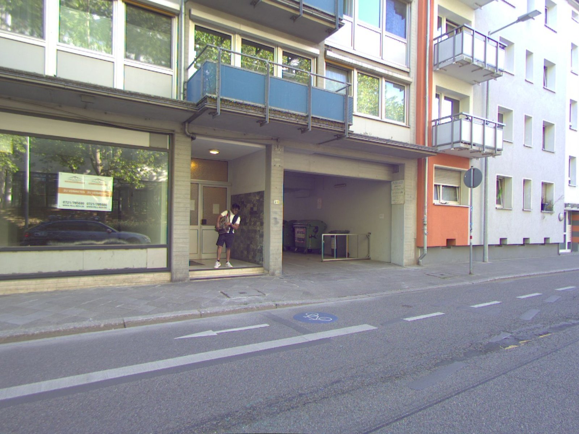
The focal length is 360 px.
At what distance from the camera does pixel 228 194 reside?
1140 cm

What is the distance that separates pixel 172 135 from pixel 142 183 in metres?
3.23

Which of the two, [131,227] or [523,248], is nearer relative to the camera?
[131,227]

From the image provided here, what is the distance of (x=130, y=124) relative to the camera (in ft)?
25.1

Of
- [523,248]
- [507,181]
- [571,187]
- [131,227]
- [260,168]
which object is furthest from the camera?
[571,187]

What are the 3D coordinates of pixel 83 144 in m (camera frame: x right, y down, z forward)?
(-4.44, -1.51, 7.45)

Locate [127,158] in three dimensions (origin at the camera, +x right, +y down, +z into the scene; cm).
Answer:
(-433, -150, 925)

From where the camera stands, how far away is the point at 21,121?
649cm

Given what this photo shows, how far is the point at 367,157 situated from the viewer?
462 inches

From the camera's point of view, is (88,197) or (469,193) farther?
(469,193)

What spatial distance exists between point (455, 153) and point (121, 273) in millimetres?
12020

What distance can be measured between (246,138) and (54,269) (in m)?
5.14

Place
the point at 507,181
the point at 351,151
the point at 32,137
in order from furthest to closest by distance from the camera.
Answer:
the point at 507,181
the point at 351,151
the point at 32,137

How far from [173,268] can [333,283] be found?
3.81 metres

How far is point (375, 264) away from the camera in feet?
38.5

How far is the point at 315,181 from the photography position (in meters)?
16.6

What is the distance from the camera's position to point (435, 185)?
45.1 ft

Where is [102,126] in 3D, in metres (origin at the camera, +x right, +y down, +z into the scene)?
(-3.93, -1.82, 7.27)

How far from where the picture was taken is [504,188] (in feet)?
52.3

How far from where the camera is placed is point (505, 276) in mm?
10863

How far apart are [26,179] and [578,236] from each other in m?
27.9

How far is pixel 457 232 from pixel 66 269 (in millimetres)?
12782
